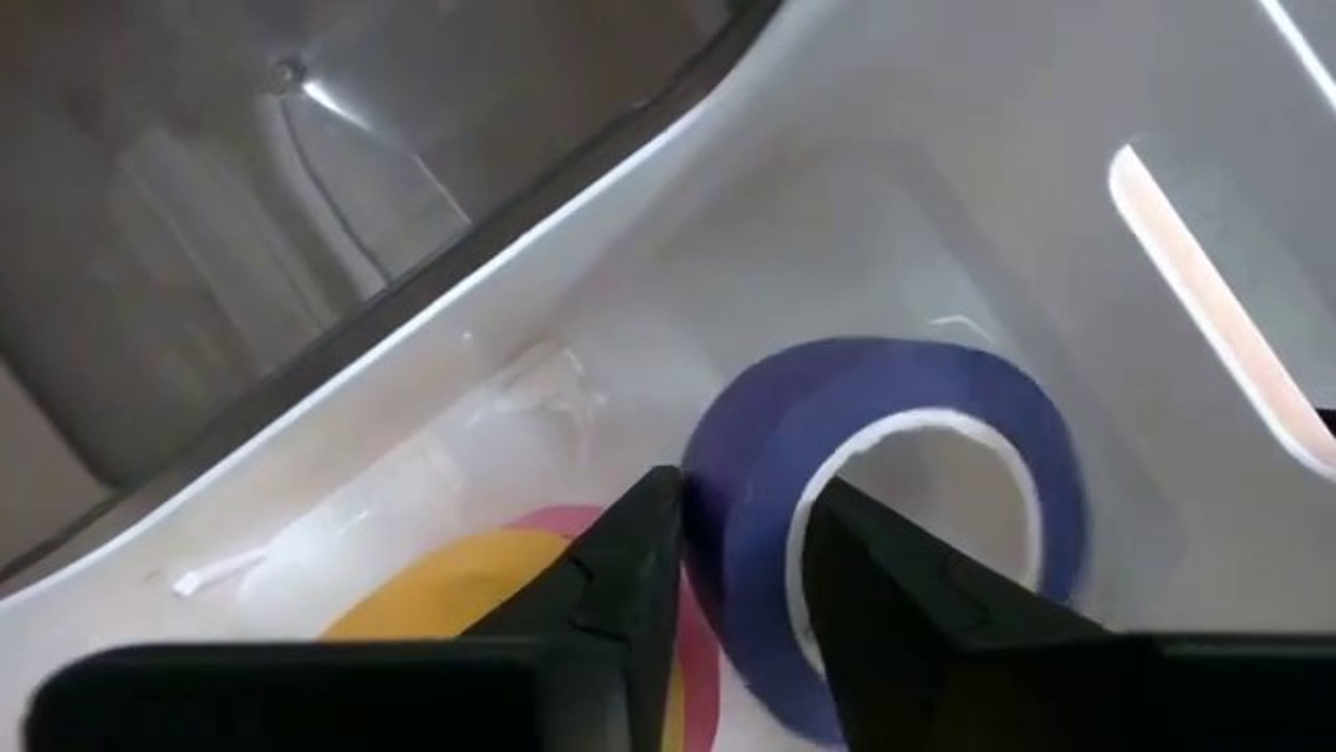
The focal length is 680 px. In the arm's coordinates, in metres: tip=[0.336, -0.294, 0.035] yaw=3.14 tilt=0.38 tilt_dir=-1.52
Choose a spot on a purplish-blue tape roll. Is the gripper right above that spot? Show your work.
Purplish-blue tape roll: at (760, 443)
Spot straight below the gripper: (745, 492)
Gap right in the picture ≈ 0.001 m
Gap up in the picture ≈ 0.010 m
Picture right, in the arm's axes = (cos(yaw), sin(yaw)) = (cos(3.14), sin(3.14)) = (-1.000, 0.002)
Picture up, in the arm's axes = (-sin(yaw), cos(yaw)) = (-0.002, -1.000)
Move = gap right × picture right + gap up × picture up = 0.001 × (-1.000, 0.002) + 0.010 × (-0.002, -1.000) = (-0.001, -0.010) m
New position = tip + move = (0.336, -0.294) + (-0.001, -0.010) = (0.335, -0.304) m
Distance to move = √((-0.001)² + (-0.010)²) = 0.010 m
Lined up (within 0.02 m)? 0.010 < 0.02, so yes
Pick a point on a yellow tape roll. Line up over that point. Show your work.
Yellow tape roll: at (460, 585)
Spot straight below the gripper: (745, 492)
Gap right in the picture ≈ -0.042 m
Gap up in the picture ≈ -0.011 m
Picture right, in the arm's axes = (cos(yaw), sin(yaw)) = (cos(3.14), sin(3.14)) = (-1.000, 0.002)
Picture up, in the arm's axes = (-sin(yaw), cos(yaw)) = (-0.002, -1.000)
Move = gap right × picture right + gap up × picture up = -0.042 × (-1.000, 0.002) + (-0.011) × (-0.002, -1.000) = (0.042, 0.011) m
New position = tip + move = (0.336, -0.294) + (0.042, 0.011) = (0.378, -0.283) m
Distance to move = √(0.042² + 0.011²) = 0.043 m
Already lined up (within 0.02 m)? 0.043 ≥ 0.02, so no
